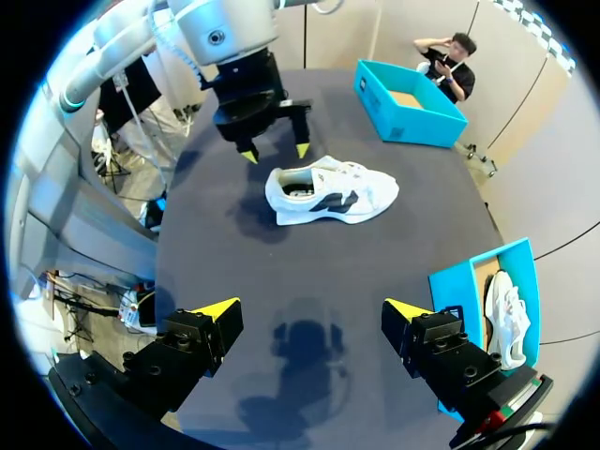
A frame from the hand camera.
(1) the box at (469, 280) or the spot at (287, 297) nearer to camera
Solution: The box at (469, 280).
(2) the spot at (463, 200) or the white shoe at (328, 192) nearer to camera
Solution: The white shoe at (328, 192).
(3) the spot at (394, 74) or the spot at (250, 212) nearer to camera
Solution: The spot at (250, 212).
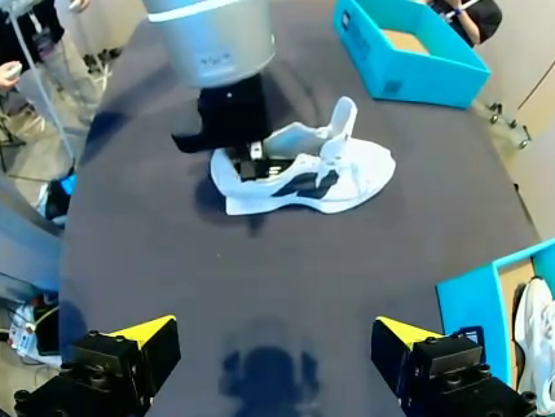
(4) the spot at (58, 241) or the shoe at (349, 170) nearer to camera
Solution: The shoe at (349, 170).
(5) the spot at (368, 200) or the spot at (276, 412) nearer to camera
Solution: The spot at (276, 412).
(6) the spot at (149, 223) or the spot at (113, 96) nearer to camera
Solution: The spot at (149, 223).
